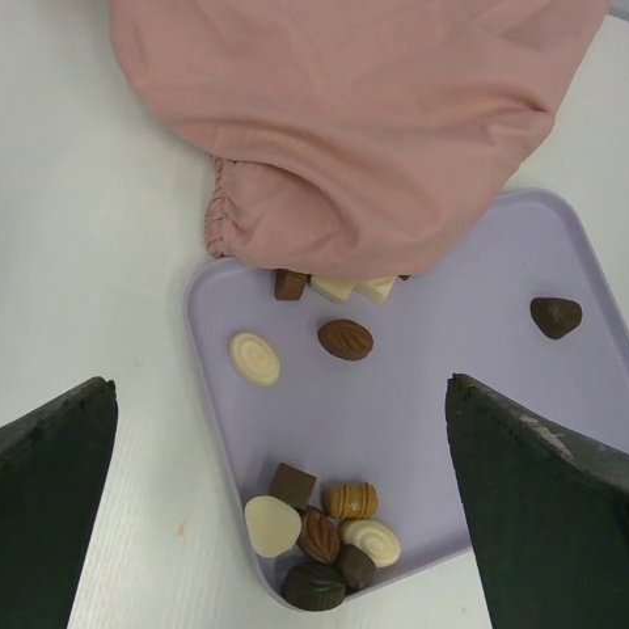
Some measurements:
[request] If I wanted my jaws lined up with the lilac tray located at (417, 406), how far would I slide sideways? Tell me briefly.
[reply] Just about 3.5 inches right.
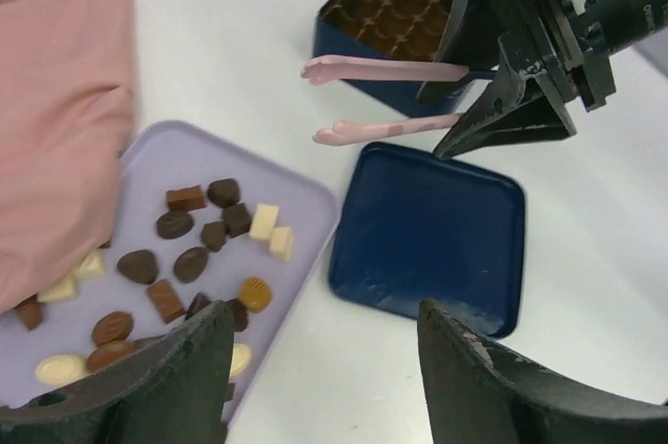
[request] If I wanted my jaws lined up with the flat lilac tray located at (160, 153), how far would I slide sideways? Tell me briefly.
[reply] Just about 6.7 inches left.
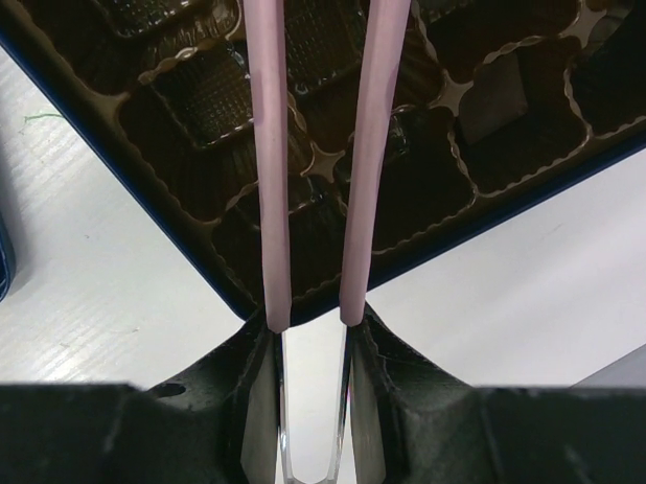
[request] If I wanted my jaws lined up with the insert located at (506, 115), how far would I slide sideways? Tell me briefly.
[reply] Just about 2.7 inches right.
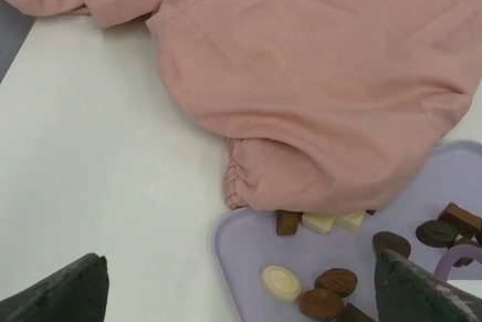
[request] If I wanted my jaws lined up with the tray located at (257, 321), how far would I slide sideways? Tell me briefly.
[reply] Just about 0.4 inches right.
